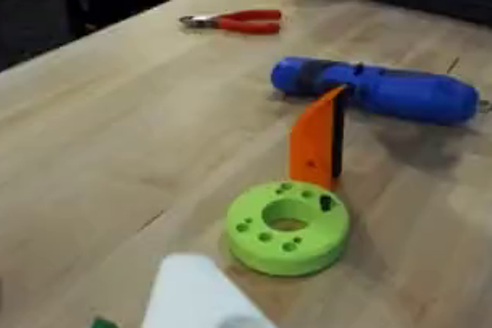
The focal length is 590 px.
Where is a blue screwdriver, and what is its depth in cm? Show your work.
Position in the image: (431, 97)
Endpoints: (382, 113), (388, 68)
Size in pixels = √((388 - 382)² + (113 - 68)²) = 45 px
Real size ≈ 4.3 cm
Distance from the camera = focal length × real size / size in pixels = 590 × 4.3 / 45 = 56.4 cm
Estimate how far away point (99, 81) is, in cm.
63.5
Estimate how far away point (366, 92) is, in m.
0.57
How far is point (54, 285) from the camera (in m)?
0.39
